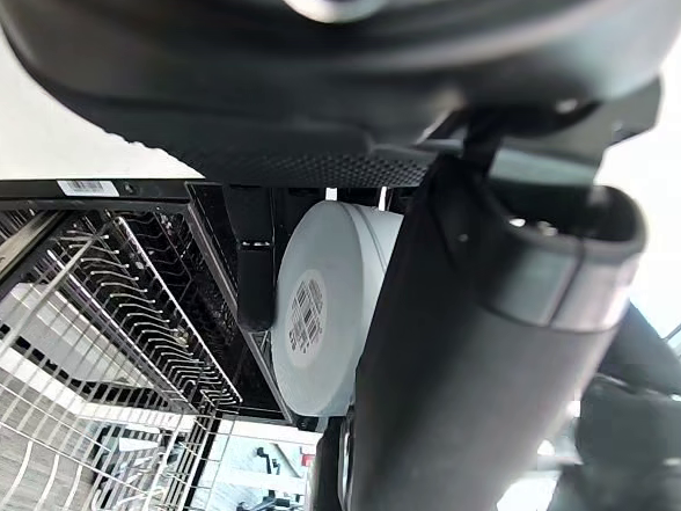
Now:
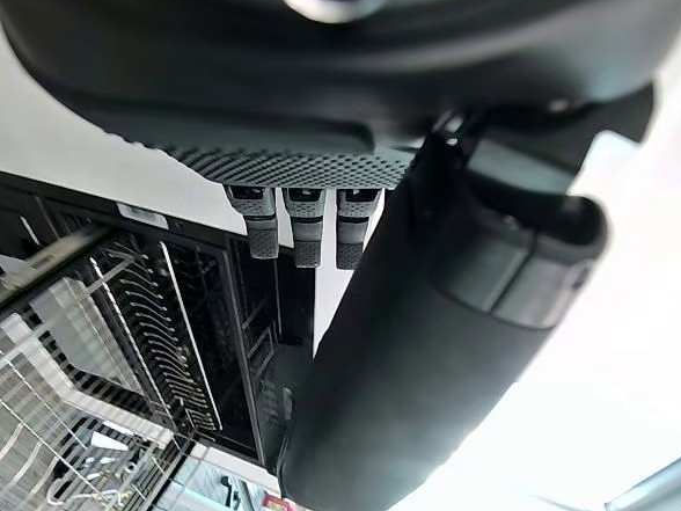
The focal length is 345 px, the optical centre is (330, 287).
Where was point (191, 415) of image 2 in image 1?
[208, 395]
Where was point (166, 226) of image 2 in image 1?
[115, 193]
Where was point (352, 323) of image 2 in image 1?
on the gripper
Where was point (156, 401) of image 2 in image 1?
[168, 389]
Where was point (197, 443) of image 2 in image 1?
[221, 420]
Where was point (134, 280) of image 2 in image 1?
[105, 268]
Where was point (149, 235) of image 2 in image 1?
[101, 209]
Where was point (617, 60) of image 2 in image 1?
on the gripper
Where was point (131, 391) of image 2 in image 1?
[142, 387]
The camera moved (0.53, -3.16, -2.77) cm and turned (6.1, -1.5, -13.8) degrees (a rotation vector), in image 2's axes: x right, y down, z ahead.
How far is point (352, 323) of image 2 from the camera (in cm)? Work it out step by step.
In image 1: it moves with the camera, so can't triangulate
Depth ≈ 6.2 cm
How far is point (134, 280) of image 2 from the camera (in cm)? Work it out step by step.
In image 1: (105, 268)
Lens distortion: small
With the camera's turn undone = (105, 268) rotated by (-6.1, 1.5, 13.8) degrees = (126, 254)
Parallax in y = 254 - 280 = -26 px
Pixels from centre = 254 - 287 = -33 px
Depth = (focal length · move down - pixels from centre · move ahead) / parallax = (345 · (-3.16) - (-33) · (-2.77)) / (-26) = (-1090.2 - 91.41) / (-26) = -1181.61 / (-26) = 45.4 cm
